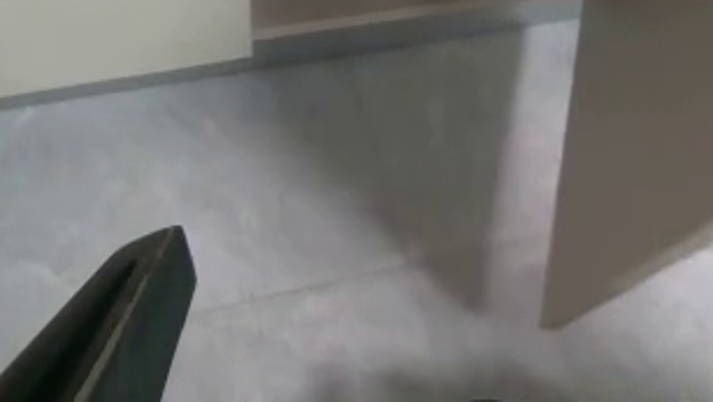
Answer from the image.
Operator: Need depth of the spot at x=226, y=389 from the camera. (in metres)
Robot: 0.752
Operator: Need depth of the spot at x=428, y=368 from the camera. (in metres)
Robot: 0.788
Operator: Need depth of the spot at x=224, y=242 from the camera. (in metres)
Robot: 0.807
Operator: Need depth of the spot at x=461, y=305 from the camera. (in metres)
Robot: 0.817
